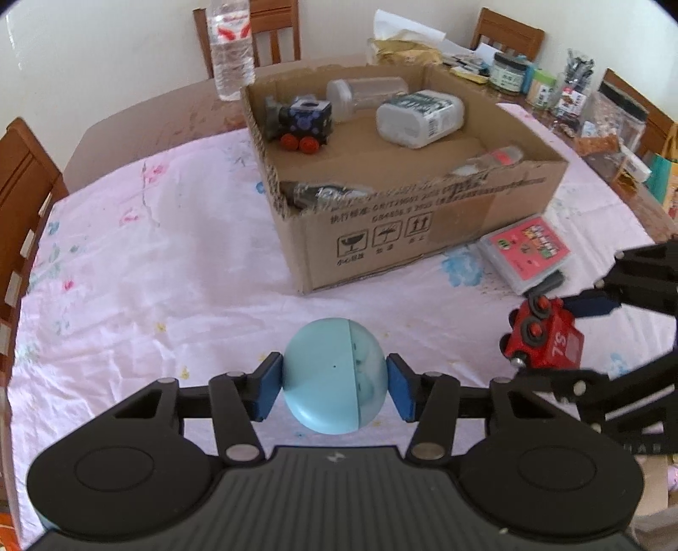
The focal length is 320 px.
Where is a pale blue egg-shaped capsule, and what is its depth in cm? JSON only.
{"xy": [334, 377], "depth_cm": 13.6}
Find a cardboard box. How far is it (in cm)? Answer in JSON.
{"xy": [423, 229], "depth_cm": 20.6}
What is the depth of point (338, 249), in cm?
19.1
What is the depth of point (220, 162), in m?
0.311
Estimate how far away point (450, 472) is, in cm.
5.2
